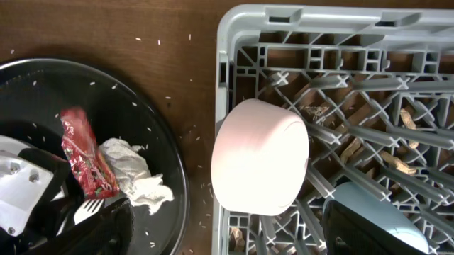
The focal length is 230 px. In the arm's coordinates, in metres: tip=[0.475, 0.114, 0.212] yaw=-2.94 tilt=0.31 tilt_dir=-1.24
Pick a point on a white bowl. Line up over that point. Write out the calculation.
White bowl: at (260, 151)
Where the gripper would land: (230, 155)
Offset right in the image ≈ 0.024 m
Offset up in the image ≈ 0.004 m
Image right, in the arm's axes = (cos(yaw), sin(yaw)) = (cos(-2.94), sin(-2.94)) = (-0.980, -0.200)
Image up, in the arm's axes = (-sin(yaw), cos(yaw)) = (0.200, -0.980)
Move = offset right × image right + offset up × image up = 0.024 × (-0.980, -0.200) + 0.004 × (0.200, -0.980) = (-0.023, -0.009) m
Goal = tip + move = (0.475, 0.114) + (-0.023, -0.009) = (0.452, 0.105) m
Length of the move = √((-0.023)² + (-0.009)²) = 0.025 m
Lined up before moving (within 0.02 m)? 0.025 ≥ 0.02, so no
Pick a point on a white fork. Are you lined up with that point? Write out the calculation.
White fork: at (92, 205)
Where the gripper would land: (230, 155)
Offset right in the image ≈ -0.199 m
Offset up in the image ≈ -0.104 m
Image right, in the arm's axes = (cos(yaw), sin(yaw)) = (cos(-2.94), sin(-2.94)) = (-0.980, -0.200)
Image up, in the arm's axes = (-sin(yaw), cos(yaw)) = (0.200, -0.980)
Move = offset right × image right + offset up × image up = -0.199 × (-0.980, -0.200) + (-0.104) × (0.200, -0.980) = (0.174, 0.142) m
Goal = tip + move = (0.475, 0.114) + (0.174, 0.142) = (0.649, 0.256) m
Length of the move = √(0.174² + 0.142²) = 0.225 m
Lined up (within 0.02 m)? 0.225 ≥ 0.02, so no
